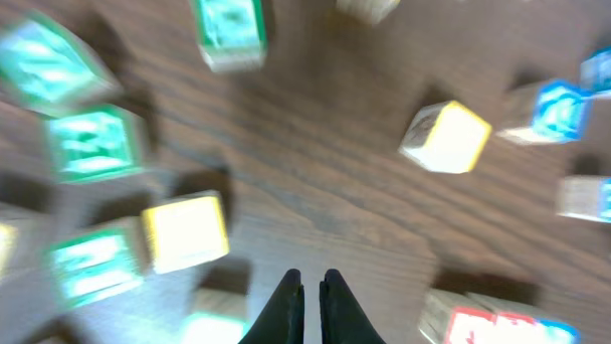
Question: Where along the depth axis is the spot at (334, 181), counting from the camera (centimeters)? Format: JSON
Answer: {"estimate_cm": 20.0}

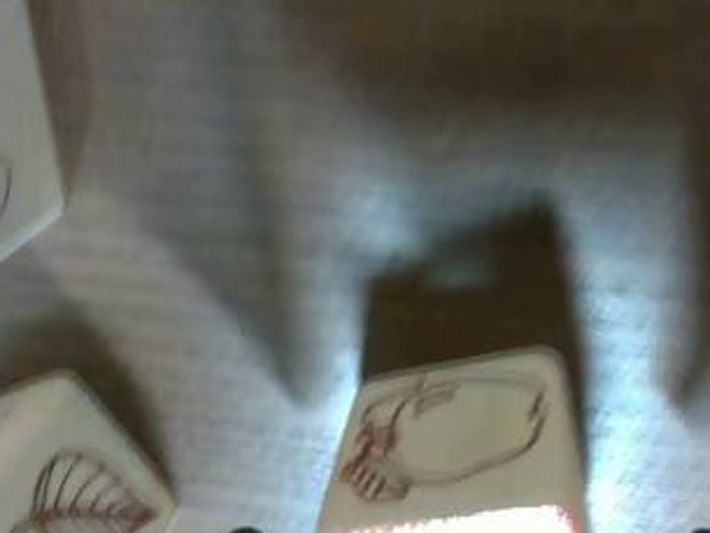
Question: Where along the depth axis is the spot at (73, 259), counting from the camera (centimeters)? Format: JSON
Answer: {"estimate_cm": 10.6}

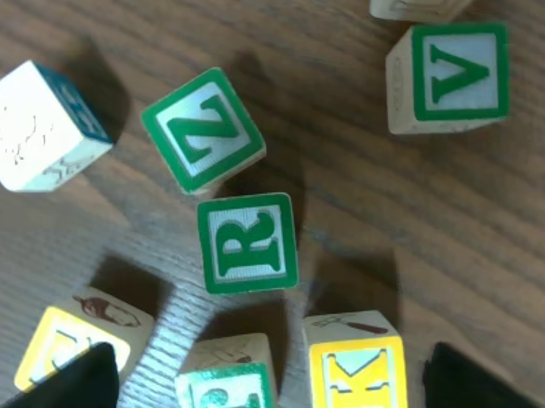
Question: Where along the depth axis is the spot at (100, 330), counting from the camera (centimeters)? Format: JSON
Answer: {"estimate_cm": 13.9}

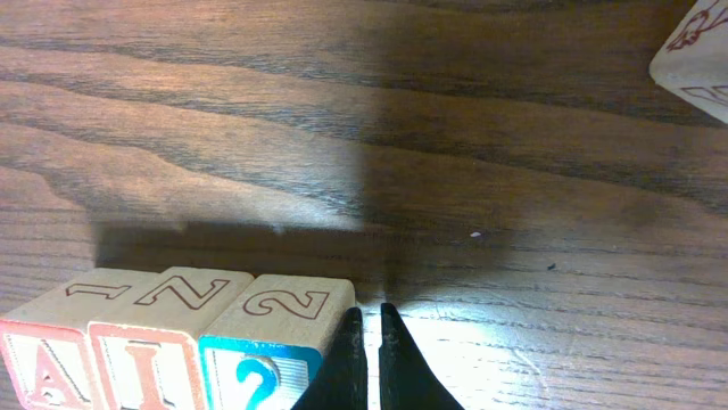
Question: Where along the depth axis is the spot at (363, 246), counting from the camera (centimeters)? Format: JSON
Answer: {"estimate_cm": 9.9}

